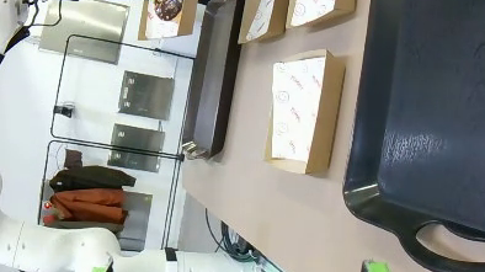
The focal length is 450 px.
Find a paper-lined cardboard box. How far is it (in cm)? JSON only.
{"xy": [313, 156], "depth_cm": 50.4}
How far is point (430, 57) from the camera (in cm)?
35.4
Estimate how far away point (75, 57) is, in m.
3.922
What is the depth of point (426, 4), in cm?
36.4
